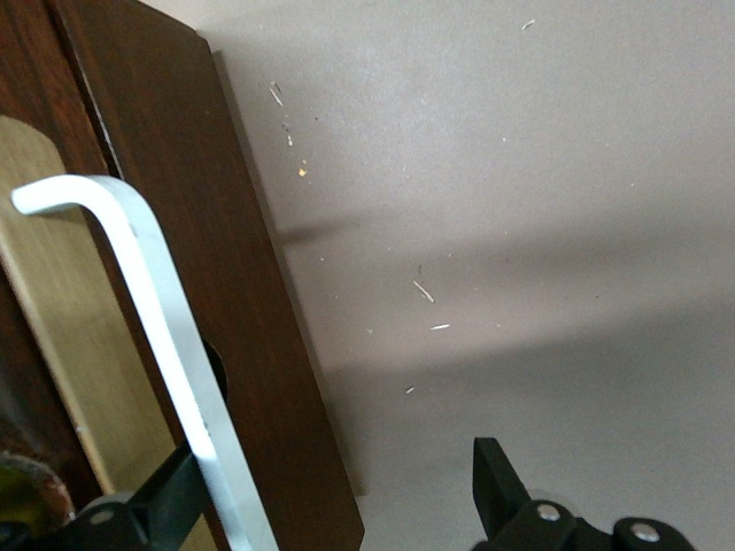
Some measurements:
Check whether the distance from the camera to the surface at (306, 162) is below 0.19 metres.
A) No
B) Yes
-> A
How far does the camera sit from the surface at (219, 313)?
A) 0.126 metres
B) 0.201 metres
-> B
What distance is the surface at (379, 121) from the camera at?
A) 0.066 metres
B) 0.125 metres
C) 0.237 metres
-> C
What is the depth value of the surface at (183, 310)?
A) 0.042 metres
B) 0.133 metres
C) 0.075 metres
D) 0.238 metres
-> B
The surface at (691, 303) nearer to the lens than the surface at (521, 498)?
A) No
B) Yes
-> A
